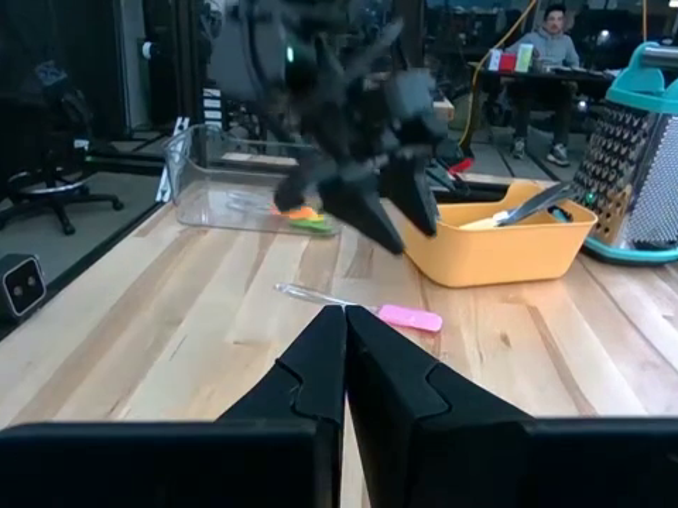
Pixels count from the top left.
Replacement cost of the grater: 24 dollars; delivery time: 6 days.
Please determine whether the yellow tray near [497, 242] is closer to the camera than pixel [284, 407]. no
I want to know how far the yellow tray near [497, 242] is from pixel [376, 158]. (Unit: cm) Approximately 20.2 centimeters.
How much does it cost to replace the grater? Replacing the grater costs 24 dollars.
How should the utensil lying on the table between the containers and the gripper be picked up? Grip it gently by its pink handle and lift it straight up.
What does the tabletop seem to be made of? Wood
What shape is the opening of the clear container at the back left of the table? Roughly rectangular
